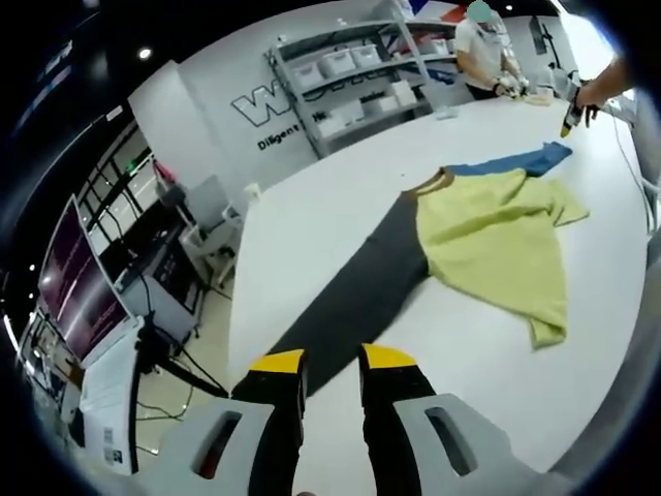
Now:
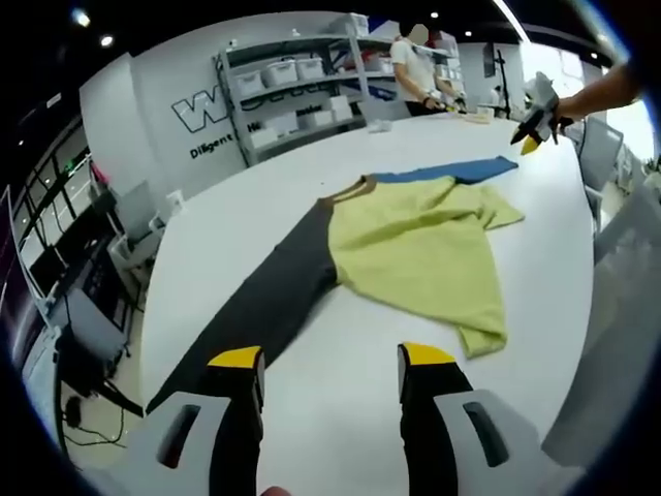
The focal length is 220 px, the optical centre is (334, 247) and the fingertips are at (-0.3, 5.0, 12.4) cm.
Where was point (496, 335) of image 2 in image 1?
[558, 328]
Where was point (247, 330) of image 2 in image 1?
[345, 316]
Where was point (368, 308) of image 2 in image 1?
[456, 298]
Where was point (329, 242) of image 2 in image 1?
[419, 235]
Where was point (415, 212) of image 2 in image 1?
[493, 207]
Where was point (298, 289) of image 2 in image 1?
[394, 279]
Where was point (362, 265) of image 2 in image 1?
[449, 257]
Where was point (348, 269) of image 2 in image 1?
[437, 261]
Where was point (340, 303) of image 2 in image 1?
[432, 293]
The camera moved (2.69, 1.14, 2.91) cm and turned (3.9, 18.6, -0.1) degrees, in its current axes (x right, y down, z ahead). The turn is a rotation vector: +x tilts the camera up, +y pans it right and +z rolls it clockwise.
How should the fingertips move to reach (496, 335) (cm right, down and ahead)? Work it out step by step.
Same point in image 1: (558, 328)
Lens distortion: too large to triangulate
Depth: about 15.3 cm
Right of the camera: about 15.2 cm
Down from the camera: about 8.3 cm
From the fingertips = (right, down, depth) - fingertips = (15.2, 8.3, 15.3) - (-0.3, 5.0, 12.4) = (15.5, 3.3, 2.9) cm
Is that point where the fingertips would close? no
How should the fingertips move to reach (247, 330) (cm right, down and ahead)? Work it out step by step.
Same point in image 1: (345, 316)
Lens distortion: too large to triangulate
Depth: about 22.6 cm
Right of the camera: about -10.1 cm
Down from the camera: about 9.5 cm
From the fingertips = (right, down, depth) - fingertips = (-10.1, 9.5, 22.6) - (-0.3, 5.0, 12.4) = (-9.8, 4.5, 10.2) cm
Is that point where the fingertips would close? no
